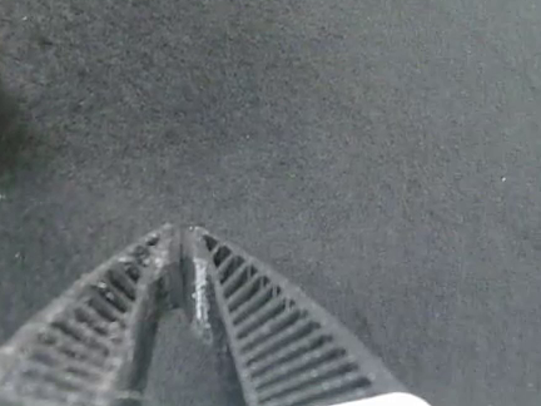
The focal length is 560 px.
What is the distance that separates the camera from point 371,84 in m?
0.237

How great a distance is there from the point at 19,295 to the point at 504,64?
0.755 feet

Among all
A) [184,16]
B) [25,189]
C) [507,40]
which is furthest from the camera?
[507,40]

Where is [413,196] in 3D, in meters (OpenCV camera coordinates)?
(0.056, -0.003, 0.224)

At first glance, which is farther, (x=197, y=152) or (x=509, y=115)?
(x=509, y=115)

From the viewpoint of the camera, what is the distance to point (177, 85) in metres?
0.205

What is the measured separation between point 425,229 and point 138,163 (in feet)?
0.365

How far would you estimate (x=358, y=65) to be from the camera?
0.782 ft

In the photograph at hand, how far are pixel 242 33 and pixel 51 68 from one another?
0.075 meters

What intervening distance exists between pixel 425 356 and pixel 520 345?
4.2 centimetres

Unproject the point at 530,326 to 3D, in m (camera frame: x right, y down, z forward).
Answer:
(0.098, 0.047, 0.222)

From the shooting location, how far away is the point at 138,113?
196mm

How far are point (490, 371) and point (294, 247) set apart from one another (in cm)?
8.3

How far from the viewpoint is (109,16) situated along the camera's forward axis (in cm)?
20.5

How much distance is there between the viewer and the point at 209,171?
0.649ft

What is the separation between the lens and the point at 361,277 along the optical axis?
0.669ft

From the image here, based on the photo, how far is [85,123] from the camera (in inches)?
7.42

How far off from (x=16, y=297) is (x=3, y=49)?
0.278 feet

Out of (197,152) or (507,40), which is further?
(507,40)

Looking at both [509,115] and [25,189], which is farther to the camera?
[509,115]

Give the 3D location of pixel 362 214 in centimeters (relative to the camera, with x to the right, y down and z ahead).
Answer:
(3.4, 0.4, 21.3)

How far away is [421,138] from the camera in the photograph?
236 mm

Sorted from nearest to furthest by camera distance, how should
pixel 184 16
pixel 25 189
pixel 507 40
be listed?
pixel 25 189, pixel 184 16, pixel 507 40
